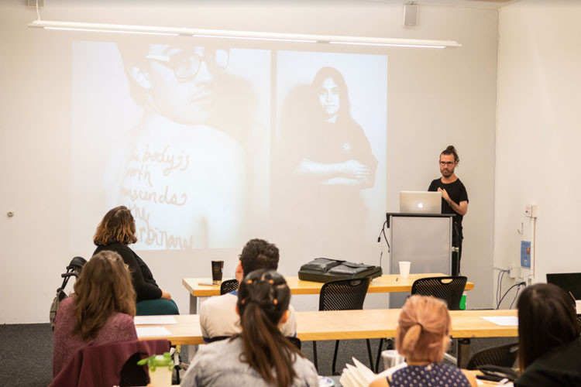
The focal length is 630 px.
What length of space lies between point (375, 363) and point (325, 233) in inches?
78.7

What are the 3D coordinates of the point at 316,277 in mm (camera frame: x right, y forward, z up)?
(199, 4832, -646)

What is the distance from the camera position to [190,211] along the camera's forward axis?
6672 mm

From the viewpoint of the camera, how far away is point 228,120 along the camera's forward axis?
6.73 meters

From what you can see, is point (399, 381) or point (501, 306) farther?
point (501, 306)

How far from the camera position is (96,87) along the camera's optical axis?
21.1 feet

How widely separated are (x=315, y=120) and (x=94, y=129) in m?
2.35

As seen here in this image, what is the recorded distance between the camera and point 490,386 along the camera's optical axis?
7.92ft

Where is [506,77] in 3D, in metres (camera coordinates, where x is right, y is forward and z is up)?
(2.50, 7.29, 1.35)

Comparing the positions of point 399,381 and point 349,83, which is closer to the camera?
point 399,381

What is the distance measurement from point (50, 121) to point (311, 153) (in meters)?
2.74

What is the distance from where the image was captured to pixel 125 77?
6480 mm

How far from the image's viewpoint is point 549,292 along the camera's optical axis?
1.99 meters

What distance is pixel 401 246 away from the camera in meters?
5.62

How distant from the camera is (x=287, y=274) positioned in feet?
23.0

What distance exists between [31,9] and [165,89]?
1501mm

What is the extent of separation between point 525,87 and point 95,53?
459cm

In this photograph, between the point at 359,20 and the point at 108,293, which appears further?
the point at 359,20

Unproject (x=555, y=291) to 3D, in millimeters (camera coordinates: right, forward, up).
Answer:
(849, 2014, -314)

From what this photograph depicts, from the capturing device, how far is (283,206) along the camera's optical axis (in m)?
6.89

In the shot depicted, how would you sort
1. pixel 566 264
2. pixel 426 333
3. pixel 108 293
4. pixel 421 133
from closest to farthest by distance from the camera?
1. pixel 426 333
2. pixel 108 293
3. pixel 566 264
4. pixel 421 133

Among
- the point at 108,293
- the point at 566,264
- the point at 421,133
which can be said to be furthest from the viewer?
the point at 421,133

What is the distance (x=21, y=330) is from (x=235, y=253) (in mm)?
2241
